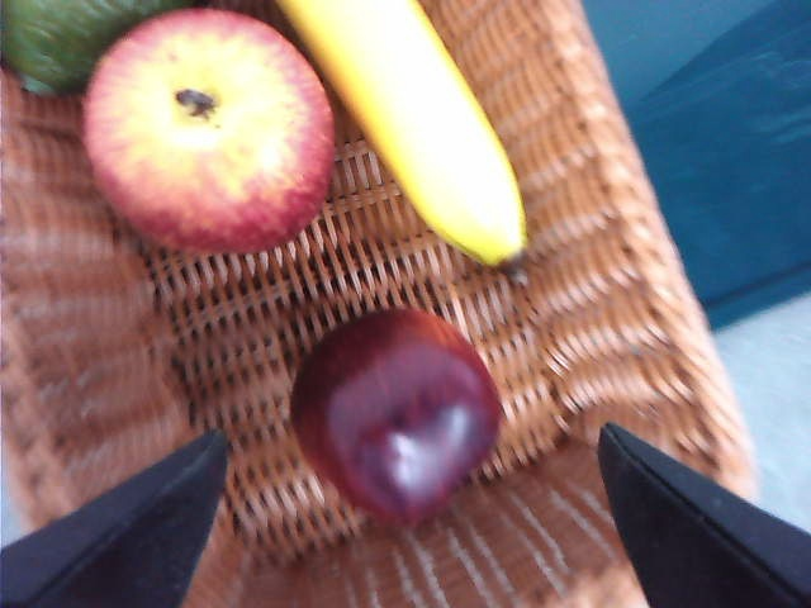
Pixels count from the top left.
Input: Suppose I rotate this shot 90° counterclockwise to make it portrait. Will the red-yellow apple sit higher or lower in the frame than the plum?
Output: Lower
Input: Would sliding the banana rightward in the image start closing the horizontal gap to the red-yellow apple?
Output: No
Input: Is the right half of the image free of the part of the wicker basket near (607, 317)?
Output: No
